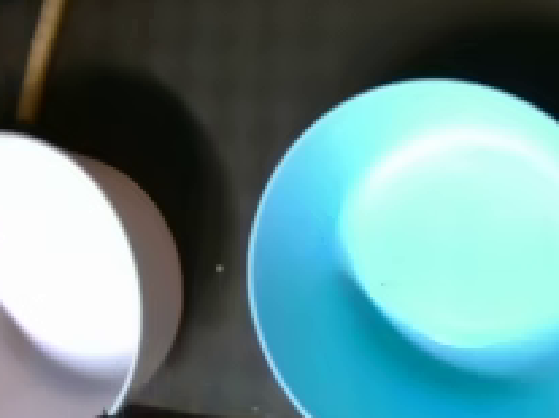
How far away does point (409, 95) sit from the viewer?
0.894 feet

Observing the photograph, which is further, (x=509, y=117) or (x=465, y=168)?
(x=465, y=168)

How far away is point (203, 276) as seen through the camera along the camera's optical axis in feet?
1.129

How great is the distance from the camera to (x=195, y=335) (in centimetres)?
34.8

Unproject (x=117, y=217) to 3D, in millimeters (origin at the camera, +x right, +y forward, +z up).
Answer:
(-53, 306, -2)

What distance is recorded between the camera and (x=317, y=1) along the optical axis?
0.314 metres

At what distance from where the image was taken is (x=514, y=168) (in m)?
0.281

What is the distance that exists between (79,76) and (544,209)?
192mm

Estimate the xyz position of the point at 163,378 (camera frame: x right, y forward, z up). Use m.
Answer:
(-0.044, 0.356, -0.066)

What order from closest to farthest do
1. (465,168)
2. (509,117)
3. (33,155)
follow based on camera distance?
(509,117) < (465,168) < (33,155)

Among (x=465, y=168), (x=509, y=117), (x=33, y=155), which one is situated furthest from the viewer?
(x=33, y=155)

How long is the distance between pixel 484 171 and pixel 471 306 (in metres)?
0.046

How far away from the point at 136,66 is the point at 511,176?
0.154 meters

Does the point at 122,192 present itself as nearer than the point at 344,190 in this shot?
No

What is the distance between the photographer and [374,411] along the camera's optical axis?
286 mm

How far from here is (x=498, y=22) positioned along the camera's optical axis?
0.286m

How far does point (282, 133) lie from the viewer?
12.79 inches

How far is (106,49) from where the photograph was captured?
0.354 m

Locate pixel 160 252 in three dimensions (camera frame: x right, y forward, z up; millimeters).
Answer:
(-42, 331, -15)

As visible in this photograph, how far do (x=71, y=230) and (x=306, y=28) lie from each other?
5.05 inches

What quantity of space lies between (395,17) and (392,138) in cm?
4.5
